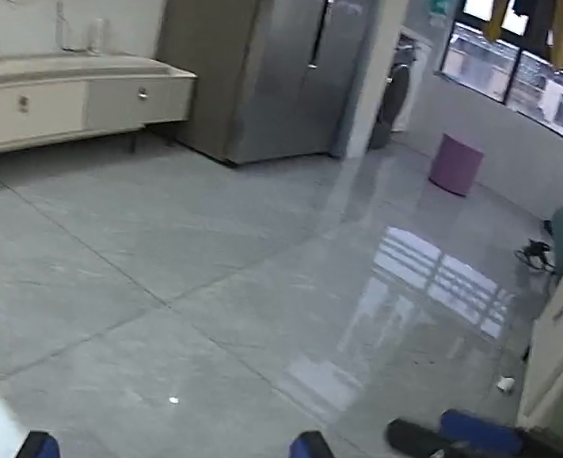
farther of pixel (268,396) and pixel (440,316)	pixel (440,316)
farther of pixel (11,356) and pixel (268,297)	pixel (268,297)
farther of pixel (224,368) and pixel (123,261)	pixel (123,261)
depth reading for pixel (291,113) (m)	2.43
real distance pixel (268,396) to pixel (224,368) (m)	0.12
